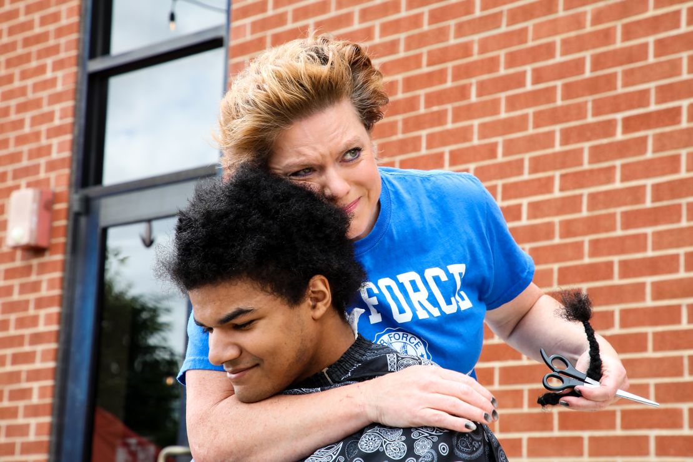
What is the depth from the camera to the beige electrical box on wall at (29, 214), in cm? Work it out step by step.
Opposite edges: (29, 187), (29, 248)
Physical span across the view ~ 32.7 cm
Span in pixels = 248 - 187 = 61 px
Focal length ~ 960 px
Depth = focal length * physical span / span in pixels = 960 * 32.7 / 61 = 514.6 cm
